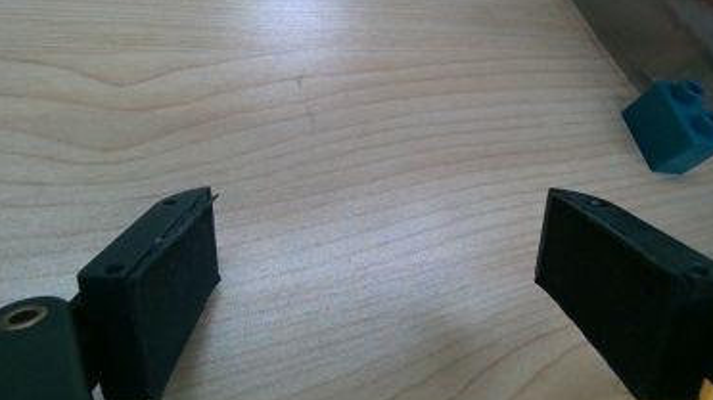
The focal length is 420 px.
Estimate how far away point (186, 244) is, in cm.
7.4
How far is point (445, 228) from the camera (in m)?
0.127
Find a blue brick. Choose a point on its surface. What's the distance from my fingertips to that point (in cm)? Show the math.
Where the fingertips would meet: pixel (379, 211), depth ~ 11.2 cm
Blue brick: pixel (675, 127), depth ~ 15.5 cm
Forward = object depth - fingertip depth = 15.5 - 11.2 = 4.3 cm
Right of the fingertips ~ 11.6 cm
Down from the fingertips ~ -2.9 cm
Straight-line distance = sqrt(forward**2 + right**2 + down**2) = sqrt(4.3**2 + 11.6**2 + (-2.9)**2) = 12.7 cm
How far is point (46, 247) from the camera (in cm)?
9.9
